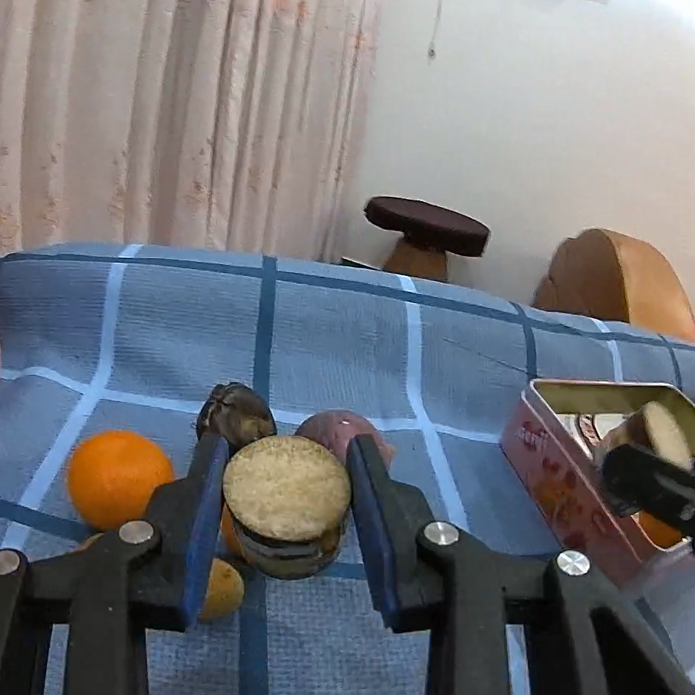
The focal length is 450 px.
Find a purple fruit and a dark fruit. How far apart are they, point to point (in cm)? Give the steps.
Purple fruit: pixel (338, 429), depth ≈ 19.2 cm
Dark fruit: pixel (237, 407), depth ≈ 22.2 cm
Difference across the image ≈ 4.7 cm
Depth difference = 22.2 - 19.2 = 3.0 cm
Total distance = √(difference across the image² + depth difference²) = √(4.7² + 3.0²) = 5.6 cm
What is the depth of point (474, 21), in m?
1.86
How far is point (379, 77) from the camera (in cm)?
223.4
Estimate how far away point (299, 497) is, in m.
0.10
